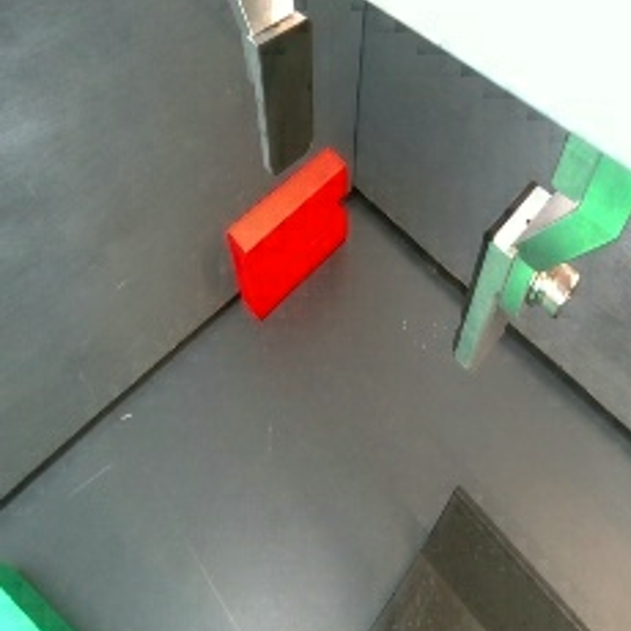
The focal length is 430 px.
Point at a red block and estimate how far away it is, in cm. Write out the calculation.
Pixel: (292, 231)
Endpoints: (263, 199), (321, 261)
Size in pixels = √((321 - 263)² + (261 - 199)²) = 85 px
Actual size ≈ 7.0 cm
Depth = focal length · actual size / size in pixels = 430 · 7.0 / 85 = 35.4 cm
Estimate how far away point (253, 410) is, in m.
0.315
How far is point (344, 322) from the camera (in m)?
0.350
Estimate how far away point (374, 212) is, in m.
0.406
